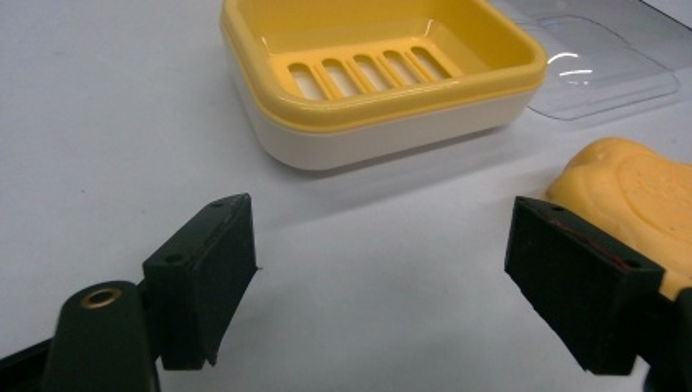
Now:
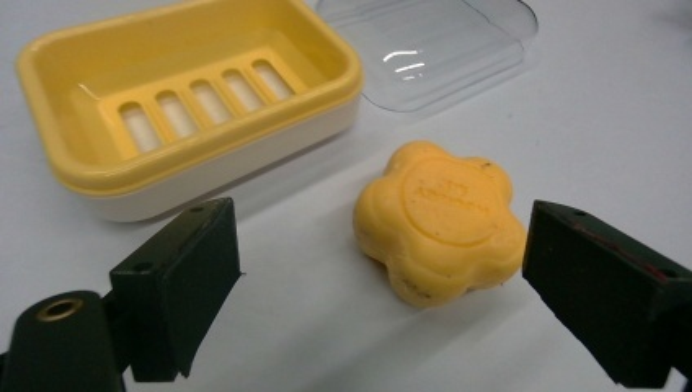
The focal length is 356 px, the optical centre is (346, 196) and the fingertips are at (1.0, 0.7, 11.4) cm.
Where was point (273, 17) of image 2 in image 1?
[436, 6]
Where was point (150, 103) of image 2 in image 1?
[319, 67]
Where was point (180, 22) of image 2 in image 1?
out of view
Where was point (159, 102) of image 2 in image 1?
[325, 68]
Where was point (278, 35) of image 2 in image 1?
[438, 25]
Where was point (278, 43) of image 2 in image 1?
[437, 33]
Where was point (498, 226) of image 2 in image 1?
out of view
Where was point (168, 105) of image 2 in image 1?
[332, 73]
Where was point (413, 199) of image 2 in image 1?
[634, 190]
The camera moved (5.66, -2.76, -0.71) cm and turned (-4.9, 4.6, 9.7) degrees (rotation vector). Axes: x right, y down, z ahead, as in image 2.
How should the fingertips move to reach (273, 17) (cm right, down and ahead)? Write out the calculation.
Match in image 1: (436, 6)
Lens distortion: small
Corrected for the turn = (436, 6) rotated by (4.9, -4.6, -9.7) degrees = (373, -43)
Shift in x = 373 - 273 = 100 px
Pixels from centre = 373 - 346 = 27 px
Depth = (focal length · move right - pixels from centre · move ahead) / shift = (356 · 5.66 - 27 · (-0.71)) / 100 = (2014.96 - (-19.17)) / 100 = 2034.13 / 100 = 20.3 cm
Right of the camera = (x - centre x) · depth / focal length = (273 - 346) · 20.3 / 356 = -4.2 cm
Down from the camera = (y - centre y) · depth / focal length = (17 - 196) · 20.3 / 356 = -10.2 cm
Offset = (right, down, depth) - fingertips = (-4.2, -10.2, 20.3) - (1.0, 0.7, 11.4) = (-5.2, -10.9, 8.9) cm
If I closed now, would that point be between the fingertips? no
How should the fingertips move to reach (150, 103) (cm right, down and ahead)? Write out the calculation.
Match in image 1: (319, 67)
Lens distortion: small
Corrected for the turn = (319, 67) rotated by (4.9, -4.6, -9.7) degrees = (264, 39)
Shift in x = 264 - 150 = 114 px
Pixels from centre = 264 - 346 = -82 px
Depth = (focal length · move right - pixels from centre · move ahead) / shift = (356 · 5.66 - (-82) · (-0.71)) / 114 = (2014.96 - 58.22) / 114 = 1956.74 / 114 = 17.2 cm
Right of the camera = (x - centre x) · depth / focal length = (150 - 346) · 17.2 / 356 = -9.5 cm
Down from the camera = (y - centre y) · depth / focal length = (103 - 196) · 17.2 / 356 = -4.5 cm
Offset = (right, down, depth) - fingertips = (-9.5, -4.5, 17.2) - (1.0, 0.7, 11.4) = (-10.5, -5.2, 5.8) cm
If I closed now, would that point be between the fingertips? no
